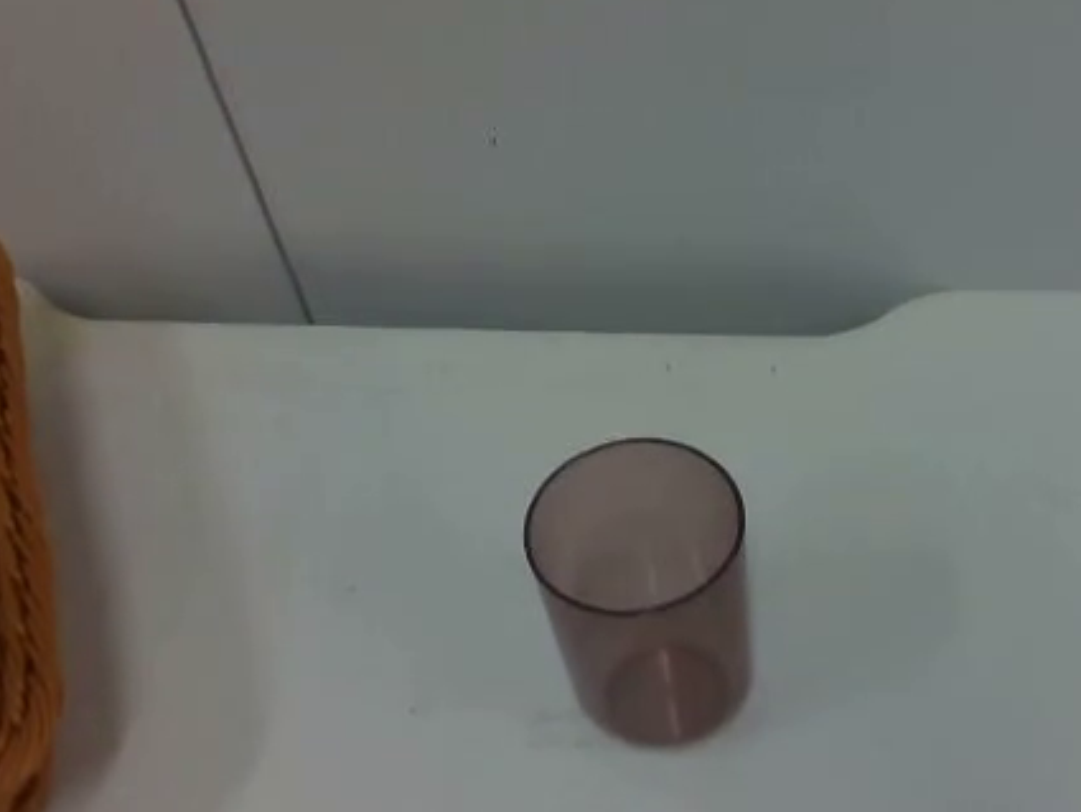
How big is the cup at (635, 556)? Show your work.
Real span ≈ 10.8 cm
Endpoints: (631, 438), (643, 744)
Span in the image = √((643 - 631)² + (744 - 438)²) = 306 px
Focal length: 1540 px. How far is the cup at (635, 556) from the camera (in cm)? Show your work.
Distance = focal length · real span / span in the image = 1540 · 10.8 / 306 = 54.4 cm
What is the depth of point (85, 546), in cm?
62.8
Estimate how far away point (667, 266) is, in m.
0.686
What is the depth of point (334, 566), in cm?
61.0
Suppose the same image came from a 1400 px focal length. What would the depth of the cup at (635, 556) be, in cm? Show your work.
Distance = focal length · real span / span in the image = 1400 · 10.8 / 306 = 49.4 cm
